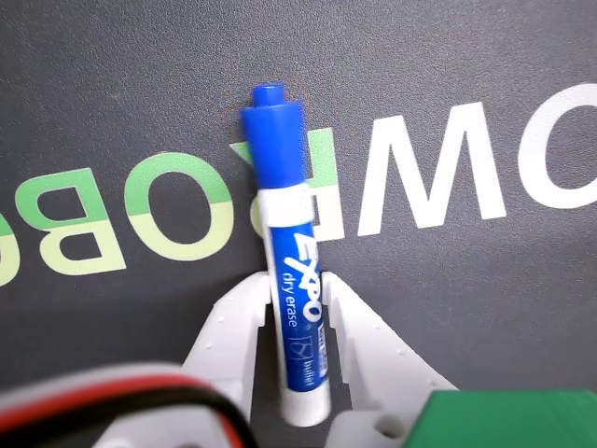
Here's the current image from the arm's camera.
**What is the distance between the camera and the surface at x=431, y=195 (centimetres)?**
About 11.1 cm.

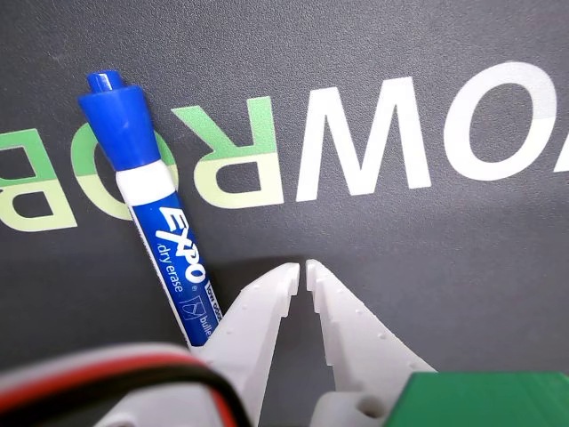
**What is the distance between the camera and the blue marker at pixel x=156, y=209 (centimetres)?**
About 10.3 cm.

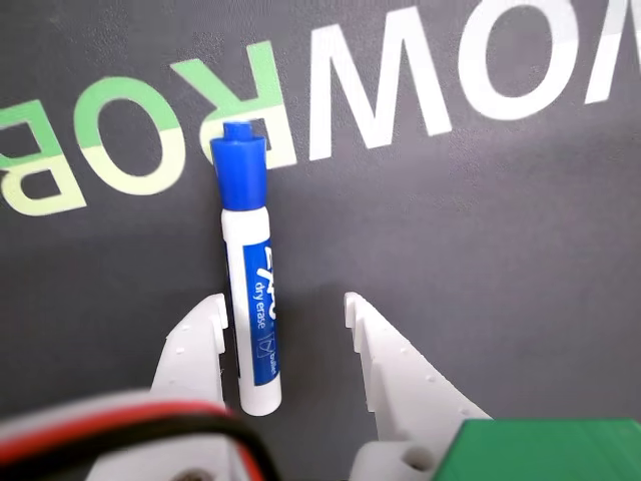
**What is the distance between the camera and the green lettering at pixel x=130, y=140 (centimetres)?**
About 12.5 cm.

